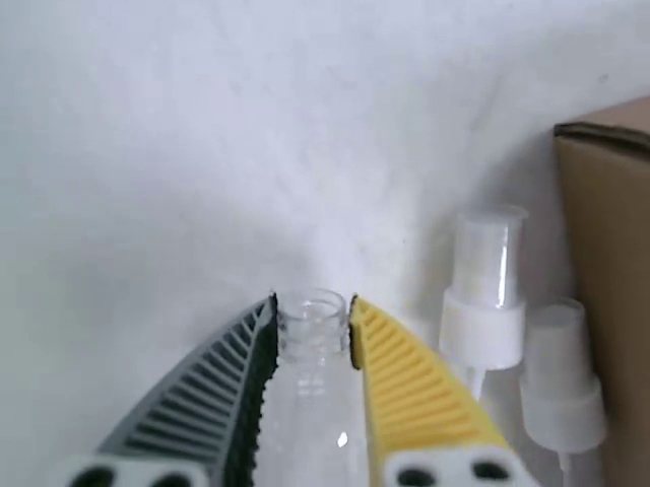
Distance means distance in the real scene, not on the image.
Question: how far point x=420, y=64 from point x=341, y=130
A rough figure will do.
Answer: The distance is about 0.03 m.

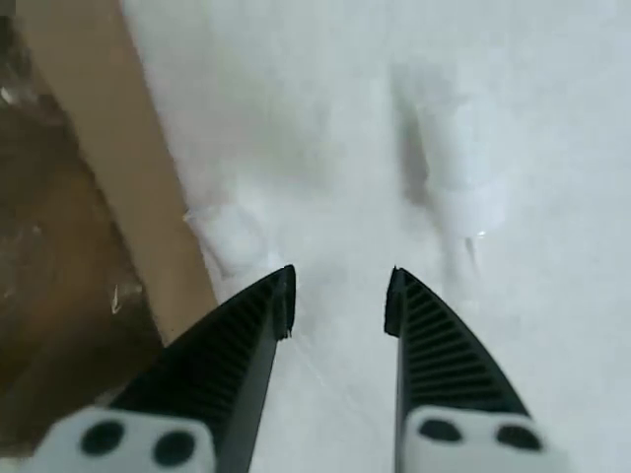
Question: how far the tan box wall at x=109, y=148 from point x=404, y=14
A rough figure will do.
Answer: The distance is about 0.11 m.

